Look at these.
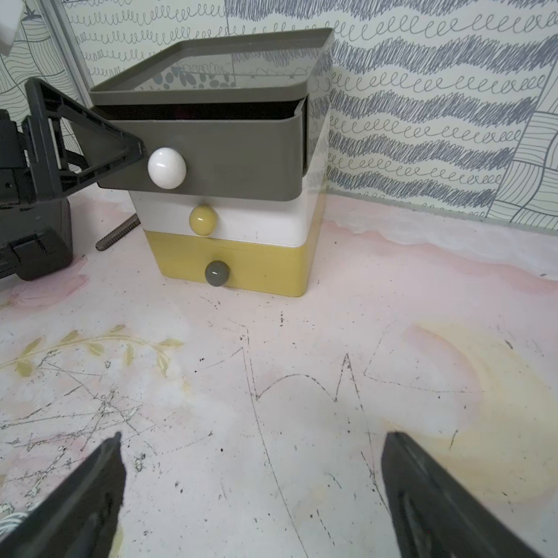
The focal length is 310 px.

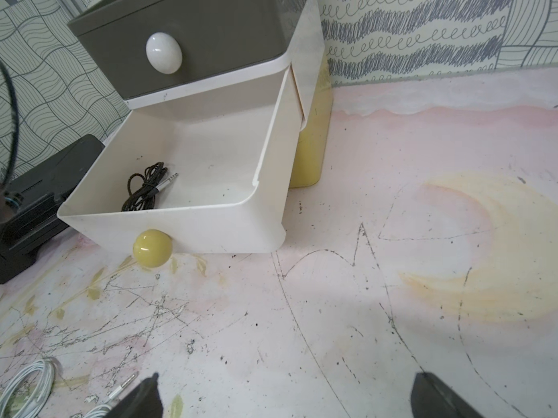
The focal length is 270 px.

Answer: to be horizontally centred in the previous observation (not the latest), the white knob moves right.
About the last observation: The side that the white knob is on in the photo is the left.
